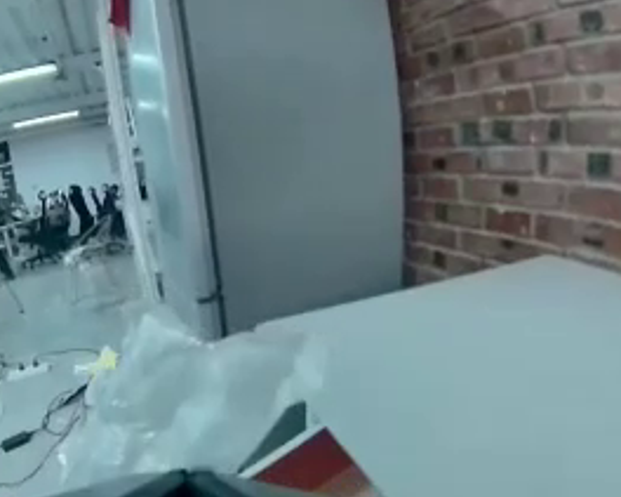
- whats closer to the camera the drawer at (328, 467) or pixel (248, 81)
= drawer at (328, 467)
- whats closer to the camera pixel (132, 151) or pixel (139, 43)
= pixel (139, 43)
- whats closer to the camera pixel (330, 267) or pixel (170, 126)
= pixel (170, 126)
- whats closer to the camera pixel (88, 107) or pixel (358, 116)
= pixel (358, 116)
